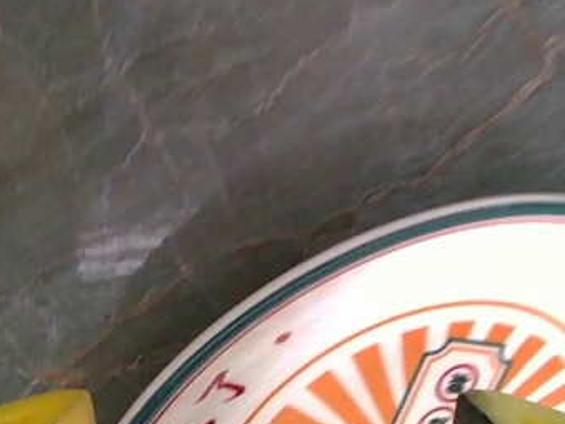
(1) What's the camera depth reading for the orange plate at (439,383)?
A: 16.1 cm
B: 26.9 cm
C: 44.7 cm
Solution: A
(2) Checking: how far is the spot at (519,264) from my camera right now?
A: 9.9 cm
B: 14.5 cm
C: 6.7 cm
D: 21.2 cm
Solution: B
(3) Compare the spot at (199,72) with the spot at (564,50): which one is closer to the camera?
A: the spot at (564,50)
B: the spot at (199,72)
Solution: B
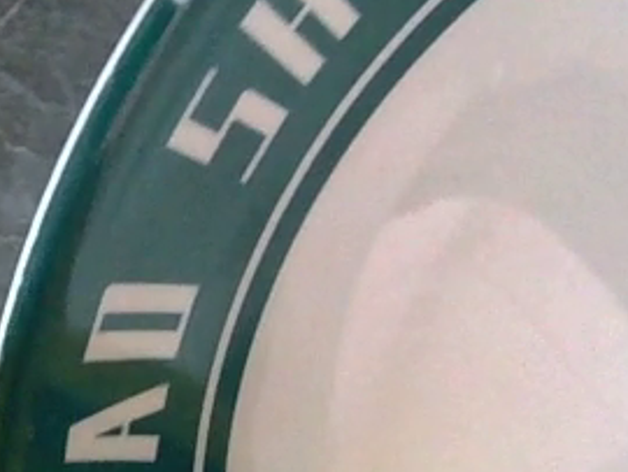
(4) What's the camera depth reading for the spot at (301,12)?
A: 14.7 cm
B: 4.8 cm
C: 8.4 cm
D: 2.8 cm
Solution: C
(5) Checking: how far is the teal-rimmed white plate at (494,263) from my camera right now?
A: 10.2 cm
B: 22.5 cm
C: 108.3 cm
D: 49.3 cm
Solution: A
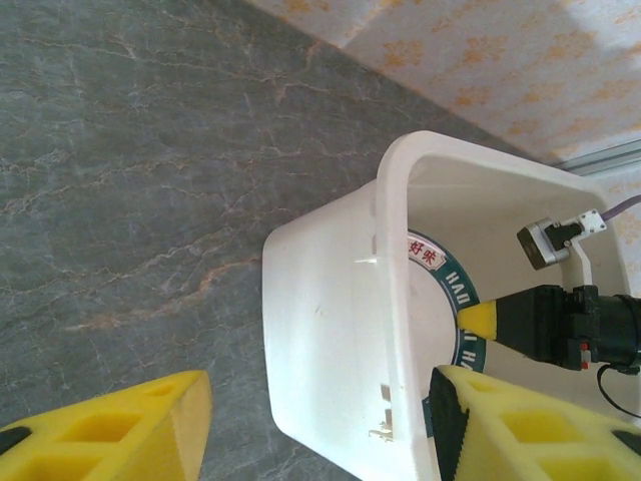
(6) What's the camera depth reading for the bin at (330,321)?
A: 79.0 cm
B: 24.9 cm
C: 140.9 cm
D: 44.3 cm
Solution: B
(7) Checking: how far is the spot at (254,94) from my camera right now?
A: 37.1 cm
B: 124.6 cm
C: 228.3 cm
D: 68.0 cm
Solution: A
